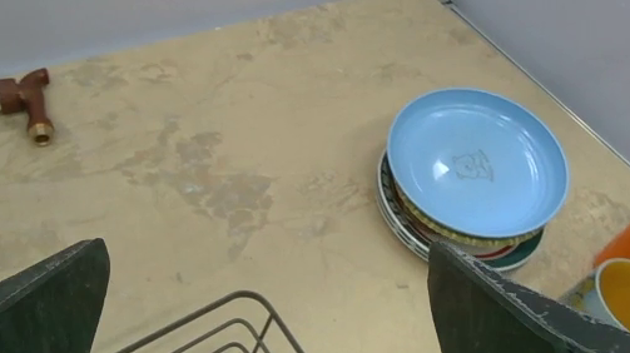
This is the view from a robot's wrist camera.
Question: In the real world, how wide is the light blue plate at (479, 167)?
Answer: 7.7 inches.

